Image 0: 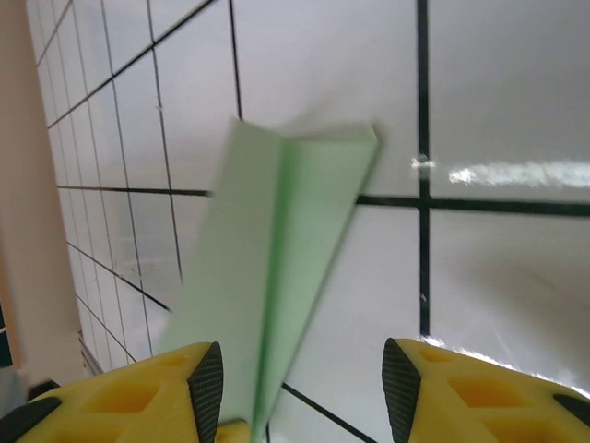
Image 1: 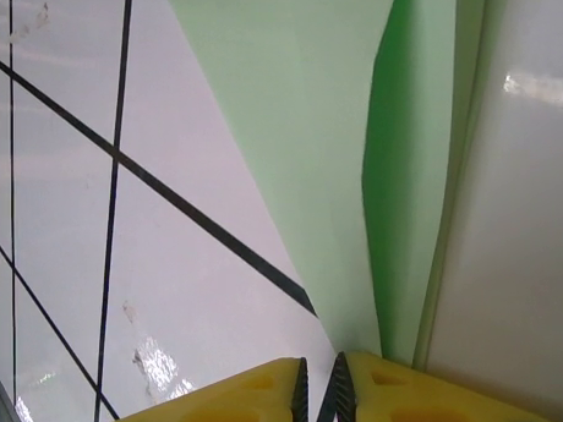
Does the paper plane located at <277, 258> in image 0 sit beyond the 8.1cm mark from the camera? yes
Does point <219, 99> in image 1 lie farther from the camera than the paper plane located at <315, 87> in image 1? yes
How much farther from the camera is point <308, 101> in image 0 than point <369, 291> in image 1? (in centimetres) 6.0
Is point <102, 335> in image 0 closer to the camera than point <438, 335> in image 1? no
